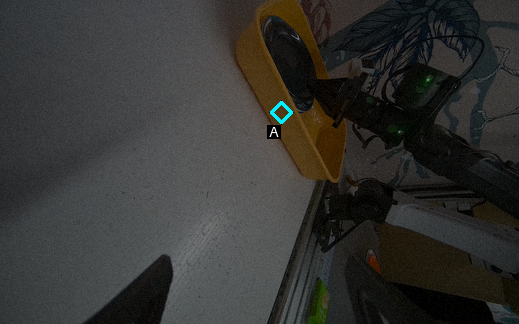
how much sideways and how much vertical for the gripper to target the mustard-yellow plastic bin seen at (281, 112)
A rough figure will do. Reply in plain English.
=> The in-plane displacement between the gripper axis and the mustard-yellow plastic bin seen at (281, 112) amounts to 5 cm right and 1 cm up.
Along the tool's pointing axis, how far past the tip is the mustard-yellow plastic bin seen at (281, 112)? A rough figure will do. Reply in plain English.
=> Measured along the approach axis, the fingertips are short of the mustard-yellow plastic bin seen at (281, 112) by 27 cm.
